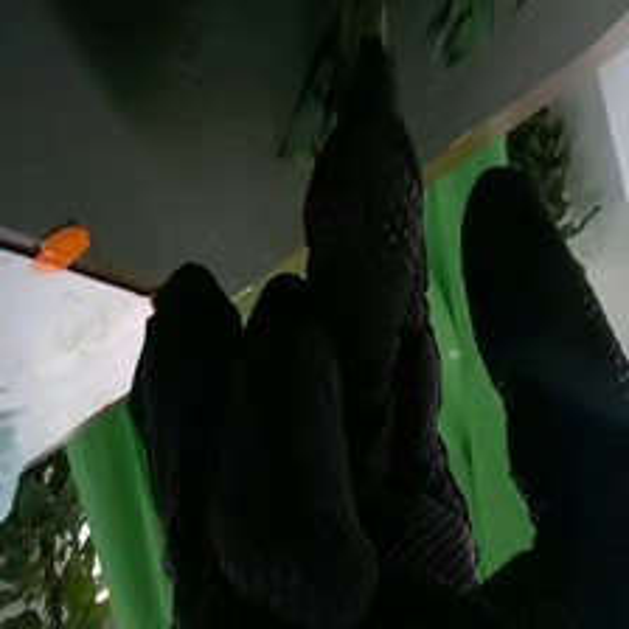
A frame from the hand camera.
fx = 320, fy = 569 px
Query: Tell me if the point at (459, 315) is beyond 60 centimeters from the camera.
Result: Yes.
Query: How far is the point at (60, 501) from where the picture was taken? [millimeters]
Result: I'd estimate 2345 millimeters.
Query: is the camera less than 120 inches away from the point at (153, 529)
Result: Yes.
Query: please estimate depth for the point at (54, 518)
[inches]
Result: Looks like 91.4 inches.
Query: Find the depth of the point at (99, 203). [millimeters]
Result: Roughly 111 millimeters from the viewpoint.
